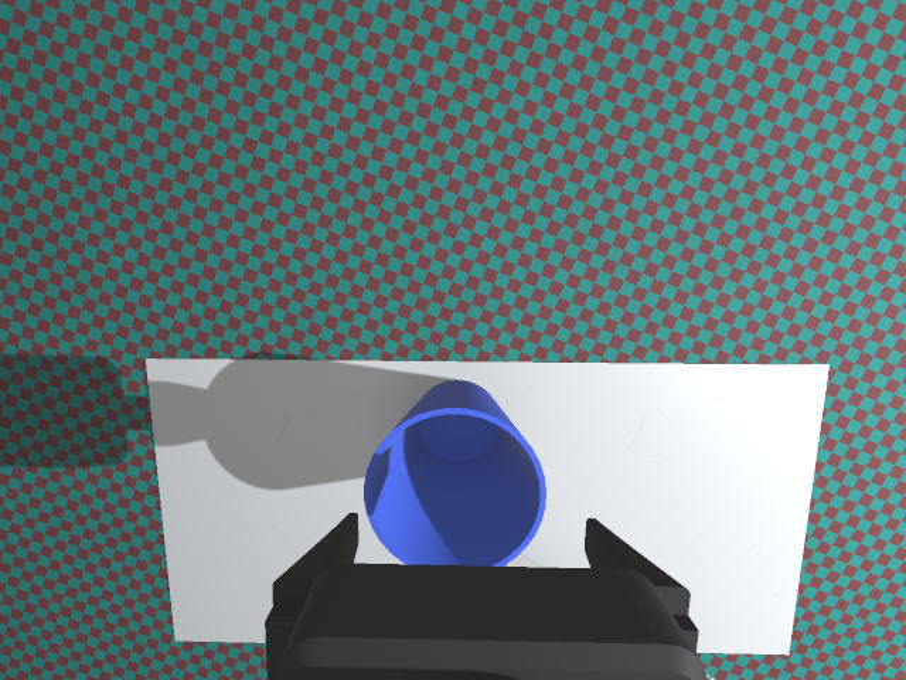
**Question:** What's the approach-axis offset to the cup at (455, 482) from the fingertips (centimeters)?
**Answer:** That'd be 11.9 centimeters.

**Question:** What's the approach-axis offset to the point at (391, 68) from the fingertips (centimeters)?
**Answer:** That'd be 15.1 centimeters.

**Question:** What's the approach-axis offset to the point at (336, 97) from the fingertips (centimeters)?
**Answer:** That'd be 15.2 centimeters.

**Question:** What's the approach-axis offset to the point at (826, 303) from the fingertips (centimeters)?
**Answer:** That'd be 14.4 centimeters.

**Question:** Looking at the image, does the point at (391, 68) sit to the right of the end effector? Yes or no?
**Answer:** no

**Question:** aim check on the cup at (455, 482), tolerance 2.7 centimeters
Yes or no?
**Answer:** no

